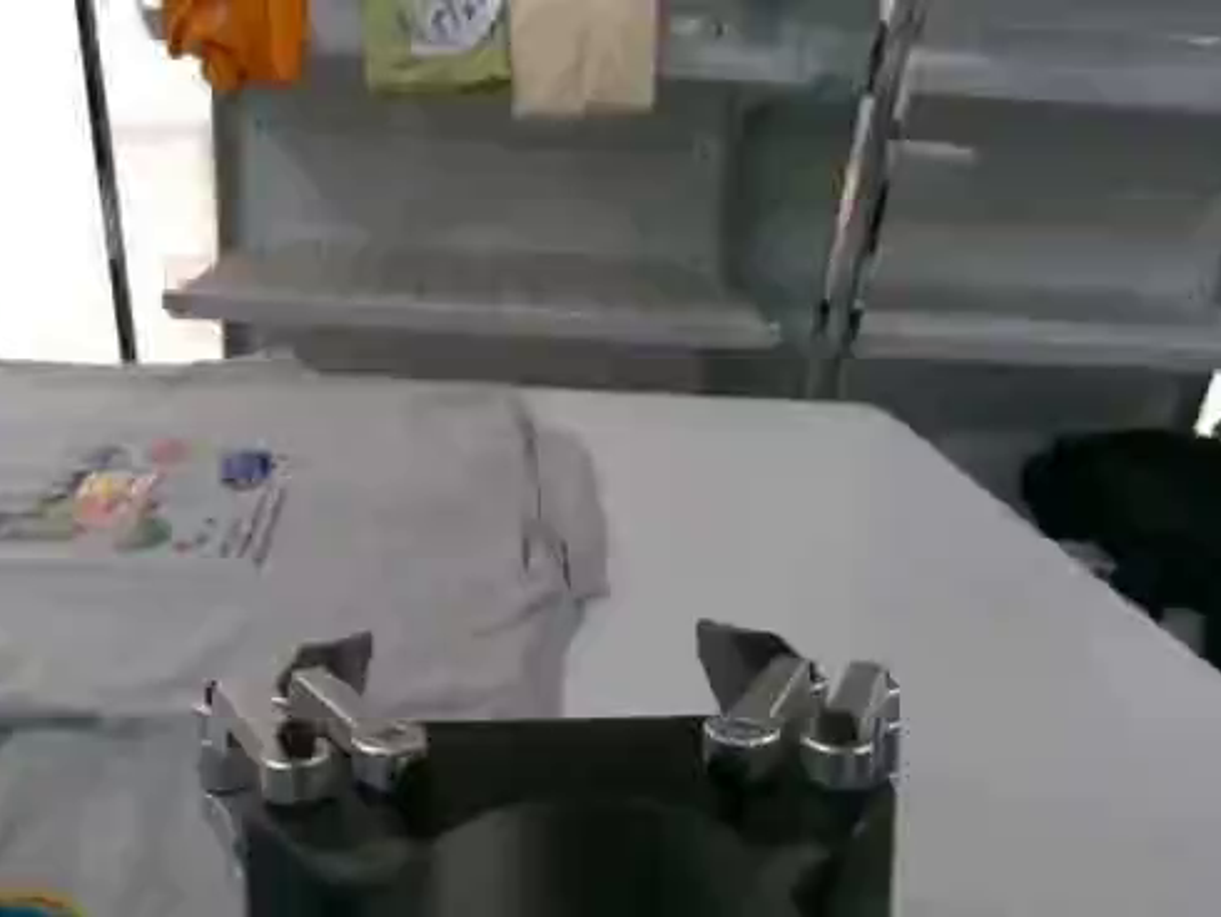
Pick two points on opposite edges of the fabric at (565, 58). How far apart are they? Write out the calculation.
Physical span ~ 18.6 cm
Edges: (512, 58), (654, 58)
Apparent span = 654 - 512 = 142 px
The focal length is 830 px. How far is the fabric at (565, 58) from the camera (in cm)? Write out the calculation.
Distance = focal length * physical span / apparent span = 830 * 18.6 / 142 = 108.7 cm
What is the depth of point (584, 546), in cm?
45.6
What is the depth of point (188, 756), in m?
0.291
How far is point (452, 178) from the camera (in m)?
1.485
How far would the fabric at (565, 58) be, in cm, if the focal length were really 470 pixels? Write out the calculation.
Distance = focal length * physical span / apparent span = 470 * 18.6 / 142 = 61.6 cm
